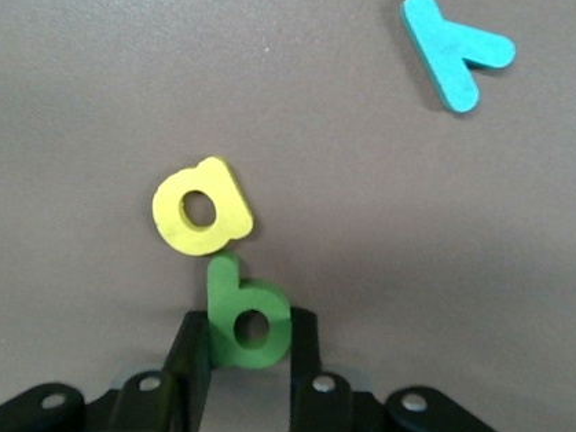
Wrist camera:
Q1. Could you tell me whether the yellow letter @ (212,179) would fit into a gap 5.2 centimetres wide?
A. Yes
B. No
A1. A

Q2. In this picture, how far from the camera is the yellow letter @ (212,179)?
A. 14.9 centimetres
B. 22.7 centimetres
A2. A

